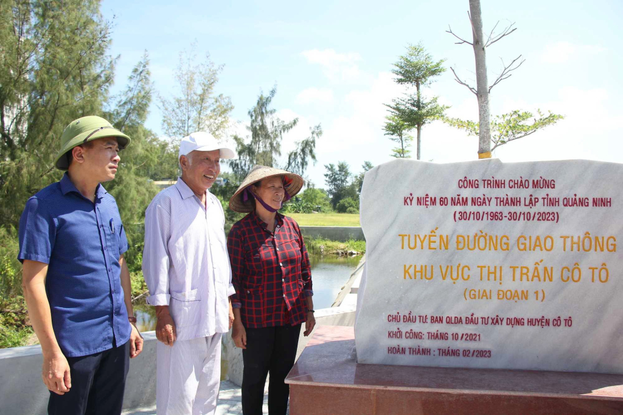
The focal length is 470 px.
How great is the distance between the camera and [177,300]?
2.14 metres

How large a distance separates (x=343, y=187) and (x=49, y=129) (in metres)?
42.5

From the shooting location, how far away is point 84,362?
1.82 metres

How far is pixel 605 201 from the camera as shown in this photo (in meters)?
2.32

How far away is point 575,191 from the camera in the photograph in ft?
7.66

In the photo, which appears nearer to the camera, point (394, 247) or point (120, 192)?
point (394, 247)

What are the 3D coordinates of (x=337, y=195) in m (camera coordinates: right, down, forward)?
(2.81, -1.32, 49.47)

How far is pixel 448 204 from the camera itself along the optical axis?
93.8 inches

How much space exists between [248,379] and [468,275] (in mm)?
1264

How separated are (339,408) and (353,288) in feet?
14.1

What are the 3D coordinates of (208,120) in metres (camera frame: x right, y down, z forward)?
(-3.52, -2.96, 15.92)

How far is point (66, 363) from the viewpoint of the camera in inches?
67.9

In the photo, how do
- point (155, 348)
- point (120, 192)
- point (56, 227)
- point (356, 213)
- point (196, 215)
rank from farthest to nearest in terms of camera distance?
point (356, 213) → point (120, 192) → point (155, 348) → point (196, 215) → point (56, 227)

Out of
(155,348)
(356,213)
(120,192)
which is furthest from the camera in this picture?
(356,213)

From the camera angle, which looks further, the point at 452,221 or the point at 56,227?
the point at 452,221

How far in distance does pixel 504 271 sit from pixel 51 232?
2.06 metres

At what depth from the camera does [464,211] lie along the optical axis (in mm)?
2373

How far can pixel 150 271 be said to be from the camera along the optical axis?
2.11m

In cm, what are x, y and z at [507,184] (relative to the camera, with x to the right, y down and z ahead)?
(99, -12, 236)

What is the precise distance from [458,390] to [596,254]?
3.27ft

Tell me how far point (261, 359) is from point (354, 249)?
61.1ft

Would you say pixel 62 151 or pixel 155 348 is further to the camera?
pixel 155 348

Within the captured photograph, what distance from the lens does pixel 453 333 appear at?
2.38 metres
